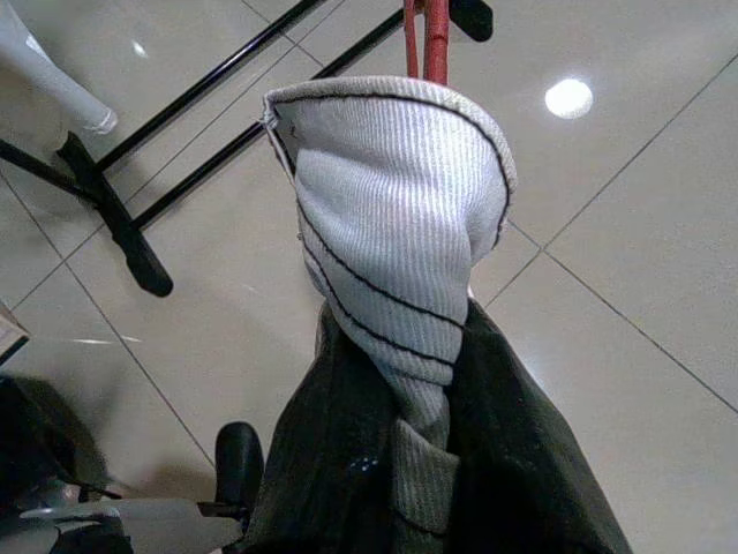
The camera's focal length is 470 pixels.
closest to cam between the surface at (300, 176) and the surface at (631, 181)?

the surface at (300, 176)

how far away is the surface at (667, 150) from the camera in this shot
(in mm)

682 mm

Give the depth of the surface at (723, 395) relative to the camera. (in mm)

613 mm

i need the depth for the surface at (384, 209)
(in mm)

62 mm

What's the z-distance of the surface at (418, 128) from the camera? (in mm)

60 mm

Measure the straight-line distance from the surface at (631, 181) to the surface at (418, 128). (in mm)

736 mm

